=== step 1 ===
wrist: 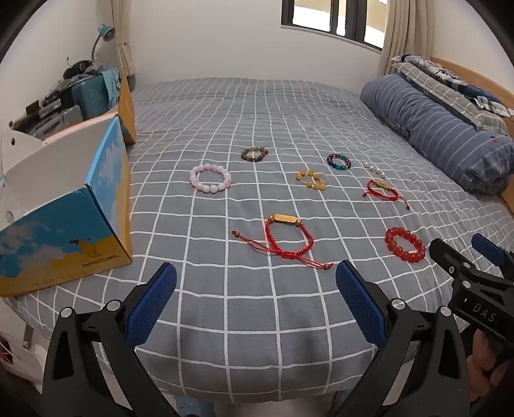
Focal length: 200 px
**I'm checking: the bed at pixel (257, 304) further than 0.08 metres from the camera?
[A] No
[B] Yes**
[B]

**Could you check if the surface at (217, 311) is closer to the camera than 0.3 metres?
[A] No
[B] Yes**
[B]

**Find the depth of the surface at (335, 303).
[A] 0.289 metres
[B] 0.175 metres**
[B]

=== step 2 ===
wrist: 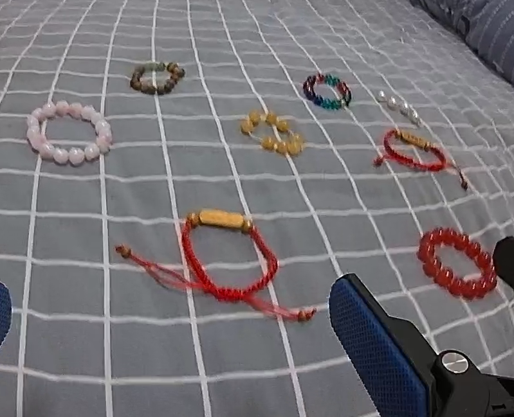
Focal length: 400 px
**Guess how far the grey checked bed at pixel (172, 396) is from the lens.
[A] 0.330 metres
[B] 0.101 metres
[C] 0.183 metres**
[C]

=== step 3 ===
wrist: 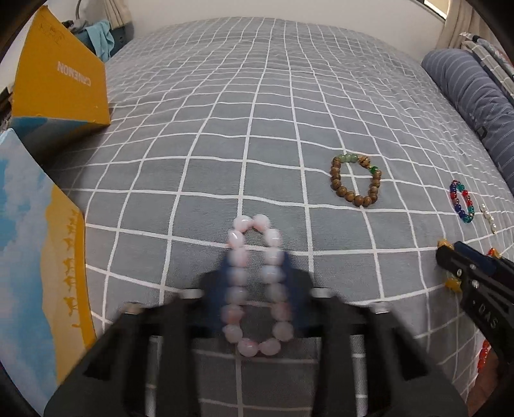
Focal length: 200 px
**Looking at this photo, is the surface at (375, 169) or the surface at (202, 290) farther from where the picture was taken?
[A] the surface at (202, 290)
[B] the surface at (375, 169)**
[B]

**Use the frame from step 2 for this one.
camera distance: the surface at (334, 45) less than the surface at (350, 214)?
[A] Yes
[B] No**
[B]

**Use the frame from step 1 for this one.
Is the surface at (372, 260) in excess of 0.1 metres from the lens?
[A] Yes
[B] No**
[A]

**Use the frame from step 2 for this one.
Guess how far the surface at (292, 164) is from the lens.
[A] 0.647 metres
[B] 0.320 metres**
[B]

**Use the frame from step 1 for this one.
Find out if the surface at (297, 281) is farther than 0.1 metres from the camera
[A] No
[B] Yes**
[B]

